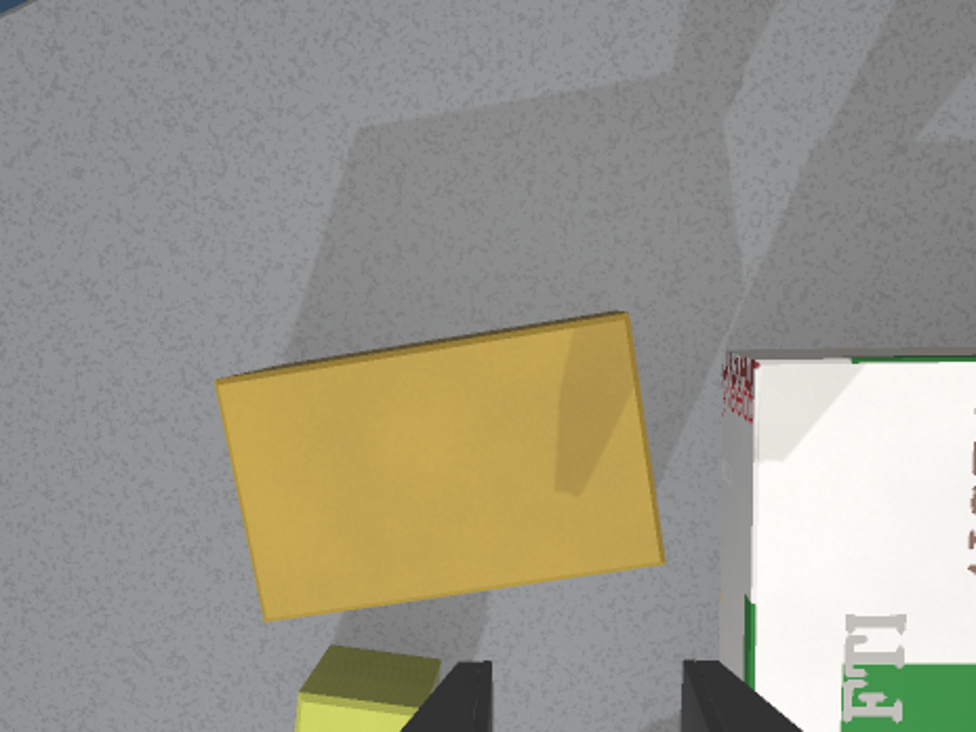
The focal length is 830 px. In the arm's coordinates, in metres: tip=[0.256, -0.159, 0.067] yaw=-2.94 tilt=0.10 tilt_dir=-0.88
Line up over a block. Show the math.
Block: at (444, 468)
Where the gripper would land: (578, 572)
Gap right in the image ≈ -0.025 m
Gap up in the image ≈ 0.032 m
Image right, in the arm's axes = (cos(yaw), sin(yaw)) = (cos(-2.94), sin(-2.94)) = (-0.980, -0.200)
Image up, in the arm's axes = (-sin(yaw), cos(yaw)) = (0.200, -0.980)
Move = gap right × image right + gap up × image up = -0.025 × (-0.980, -0.200) + 0.032 × (0.200, -0.980) = (0.031, -0.026) m
New position = tip + move = (0.256, -0.159) + (0.031, -0.026) = (0.287, -0.185) m
Length of the move = √(0.031² + (-0.026)²) = 0.040 m
Lined up already (within 0.02 m)? 0.040 ≥ 0.02, so no
